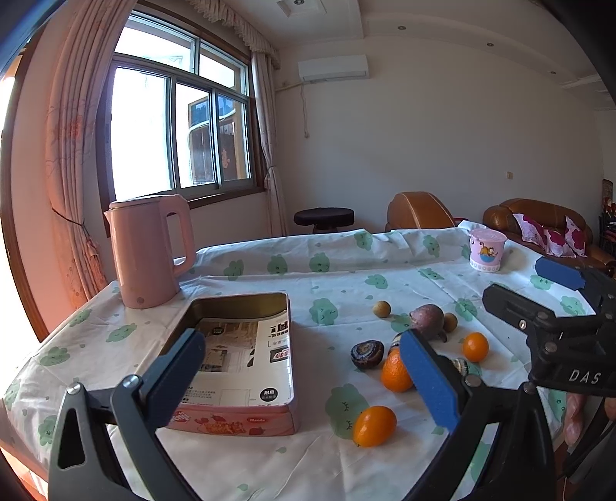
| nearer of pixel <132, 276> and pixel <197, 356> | pixel <197, 356> |
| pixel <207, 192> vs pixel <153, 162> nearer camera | pixel <153, 162> |
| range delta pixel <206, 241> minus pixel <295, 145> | -0.86 m |
